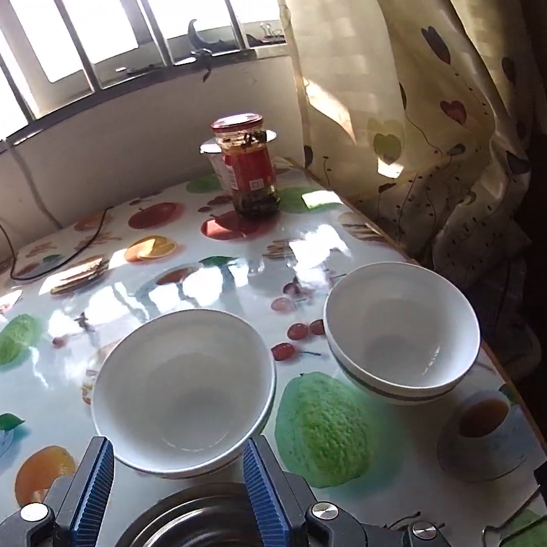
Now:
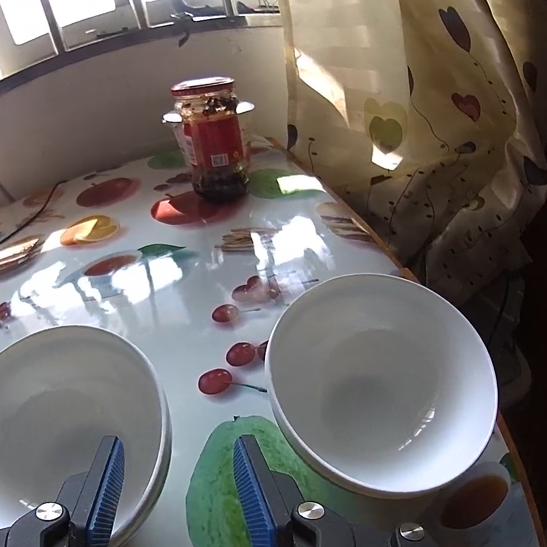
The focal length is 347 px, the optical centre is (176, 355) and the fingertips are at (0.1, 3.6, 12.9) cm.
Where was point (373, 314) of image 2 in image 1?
[389, 289]
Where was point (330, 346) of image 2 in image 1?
[363, 313]
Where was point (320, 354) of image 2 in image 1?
[357, 321]
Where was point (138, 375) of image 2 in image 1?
[245, 344]
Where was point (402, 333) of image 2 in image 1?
[410, 299]
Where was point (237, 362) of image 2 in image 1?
[296, 337]
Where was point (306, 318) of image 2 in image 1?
[344, 297]
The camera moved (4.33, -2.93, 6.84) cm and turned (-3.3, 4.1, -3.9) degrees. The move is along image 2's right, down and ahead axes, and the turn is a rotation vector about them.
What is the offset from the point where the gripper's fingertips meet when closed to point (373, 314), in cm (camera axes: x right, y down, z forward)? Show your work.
Same point in image 1: (389, 289)
Lens distortion: too large to triangulate
Depth by eye ≈ 15.3 cm
Right of the camera ≈ 9.9 cm
Down from the camera ≈ -2.1 cm
From the fingertips = (right, down, depth) - fingertips = (9.9, -2.1, 15.3) - (0.1, 3.6, 12.9) = (9.8, -5.7, 2.4) cm
Between the fingers? no
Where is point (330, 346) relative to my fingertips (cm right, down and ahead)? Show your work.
Same point in image 1: (363, 313)
Lens distortion: too large to triangulate
Depth by eye ≈ 15.8 cm
Right of the camera ≈ 7.6 cm
Down from the camera ≈ -0.4 cm
From the fingertips = (right, down, depth) - fingertips = (7.6, -0.4, 15.8) - (0.1, 3.6, 12.9) = (7.5, -4.0, 2.9) cm
Between the fingers? no
